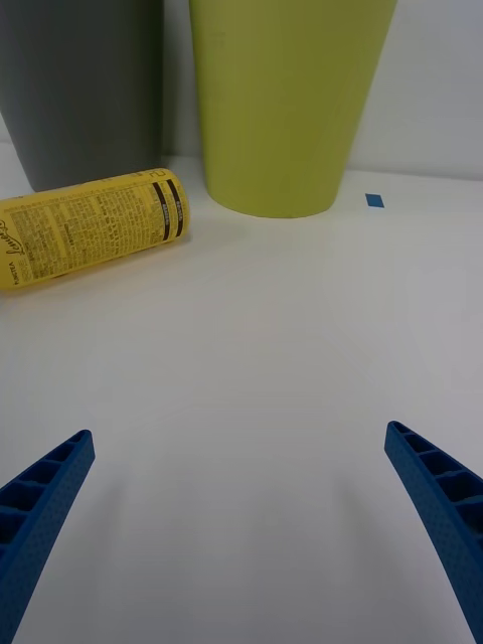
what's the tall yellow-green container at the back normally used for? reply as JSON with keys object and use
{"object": "yellow-green bin-like container", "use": "holding items or waste"}
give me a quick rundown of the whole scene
A white surface with a yellow cylindrical container lying on its side at the left, partly out of frame. Behind it stand a dark gray bin-like container and a yellow-green one, near a white wall. Two blue gripper fingers come in from the lower left and right, and a small blue patch sits on the surface at the upper right.
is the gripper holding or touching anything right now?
No, the blue fingers are open with nothing between them.
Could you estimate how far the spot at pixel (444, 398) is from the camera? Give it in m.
0.246 m
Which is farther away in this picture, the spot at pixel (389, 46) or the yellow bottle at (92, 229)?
the spot at pixel (389, 46)
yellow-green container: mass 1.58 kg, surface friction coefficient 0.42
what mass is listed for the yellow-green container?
1.58 kg
